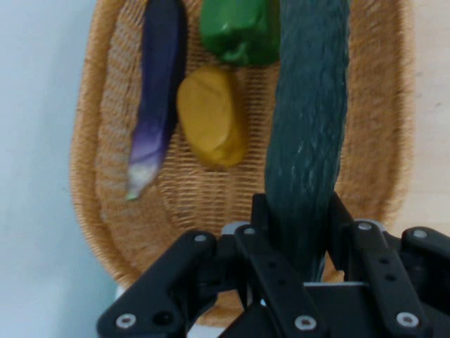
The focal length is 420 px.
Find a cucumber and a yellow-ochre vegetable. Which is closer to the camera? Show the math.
Cucumber: at (306, 137), depth ≈ 16.6 cm
Yellow-ochre vegetable: at (211, 115), depth ≈ 33.7 cm
Comparison: 16.6 < 33.7
Closer to the camera: cucumber
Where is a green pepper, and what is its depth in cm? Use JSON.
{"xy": [240, 29], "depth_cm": 33.7}
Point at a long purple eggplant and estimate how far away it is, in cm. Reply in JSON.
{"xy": [164, 38], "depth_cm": 38.1}
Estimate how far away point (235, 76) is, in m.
0.392
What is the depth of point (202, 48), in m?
0.409
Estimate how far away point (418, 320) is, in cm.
9.4
